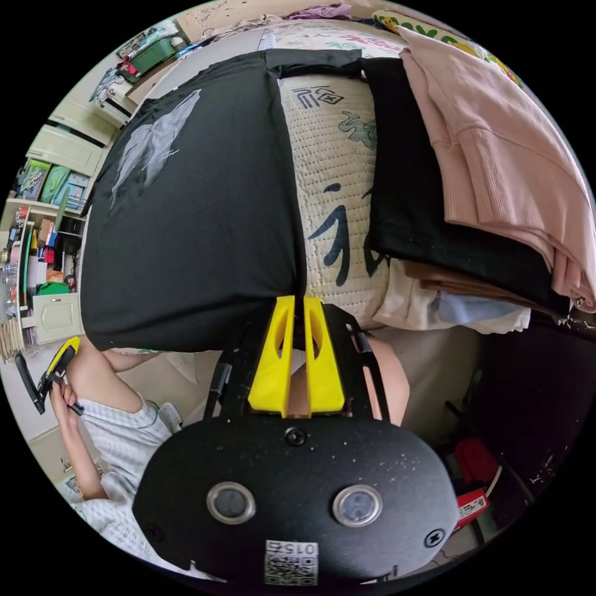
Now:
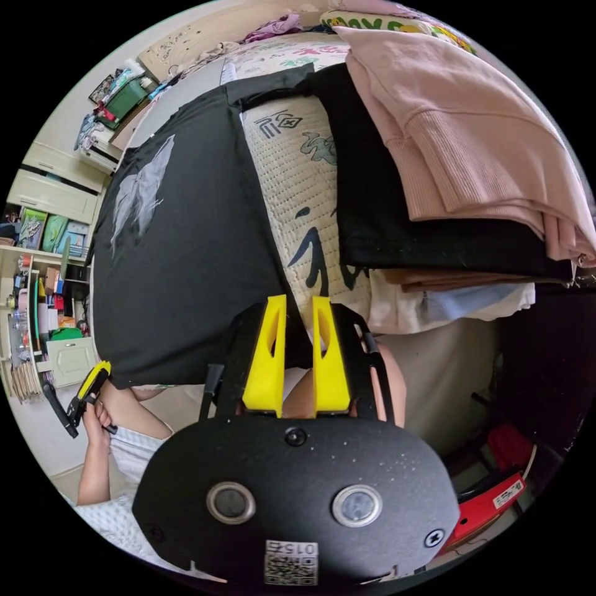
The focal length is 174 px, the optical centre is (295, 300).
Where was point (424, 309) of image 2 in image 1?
[434, 308]
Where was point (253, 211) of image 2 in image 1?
[281, 176]
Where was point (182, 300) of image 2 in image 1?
[185, 259]
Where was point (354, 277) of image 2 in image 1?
[376, 264]
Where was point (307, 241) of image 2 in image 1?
[333, 217]
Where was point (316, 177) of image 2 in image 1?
[352, 156]
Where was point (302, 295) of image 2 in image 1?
[316, 273]
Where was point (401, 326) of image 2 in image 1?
[410, 321]
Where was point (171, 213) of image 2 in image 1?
[185, 165]
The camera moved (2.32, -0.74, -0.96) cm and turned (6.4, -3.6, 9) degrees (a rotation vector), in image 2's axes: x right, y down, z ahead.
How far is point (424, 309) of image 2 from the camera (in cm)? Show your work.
Match in image 1: (434, 308)
Lens distortion: too large to triangulate
Depth by eye ≈ 14.1 cm
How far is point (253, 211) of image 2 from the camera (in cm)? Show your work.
Match in image 1: (281, 176)
Lens distortion: too large to triangulate
Depth by eye ≈ 17.5 cm
